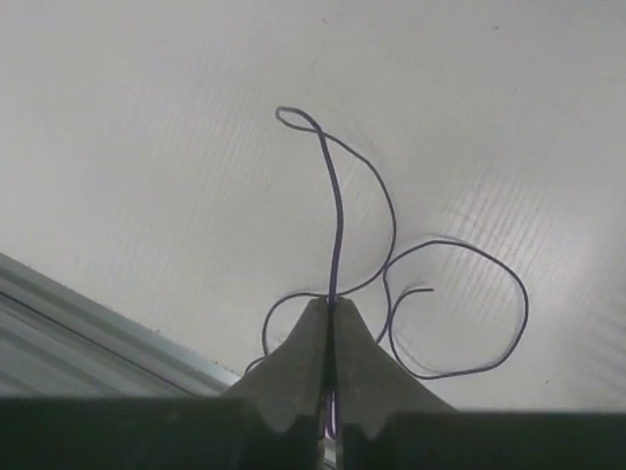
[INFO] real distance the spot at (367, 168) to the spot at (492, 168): 0.074 m
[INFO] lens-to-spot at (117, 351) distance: 0.359 m
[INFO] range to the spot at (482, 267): 0.312 m
